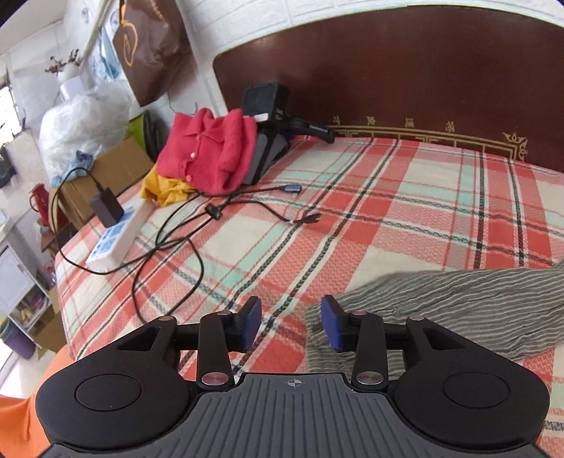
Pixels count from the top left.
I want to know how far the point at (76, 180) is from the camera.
~0.61 meters

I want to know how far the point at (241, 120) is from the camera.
~0.40 meters

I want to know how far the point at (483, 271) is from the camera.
~0.19 meters

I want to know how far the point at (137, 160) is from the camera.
~0.77 meters

